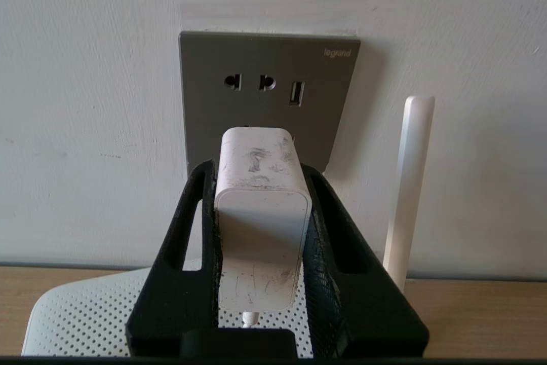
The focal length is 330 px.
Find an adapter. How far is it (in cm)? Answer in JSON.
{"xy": [260, 202], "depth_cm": 9.6}
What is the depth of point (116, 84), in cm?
18.4
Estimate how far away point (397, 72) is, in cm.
17.4
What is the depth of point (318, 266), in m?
0.086
